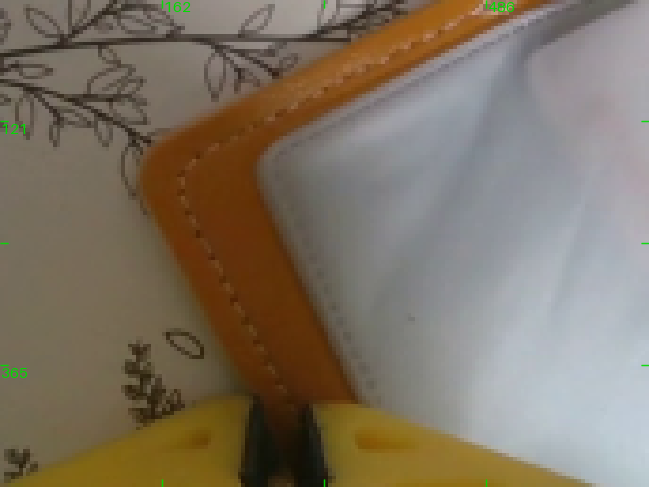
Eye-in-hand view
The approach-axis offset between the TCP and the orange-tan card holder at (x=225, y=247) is 5 millimetres.
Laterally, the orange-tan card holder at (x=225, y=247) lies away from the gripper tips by 7 millimetres to the left.
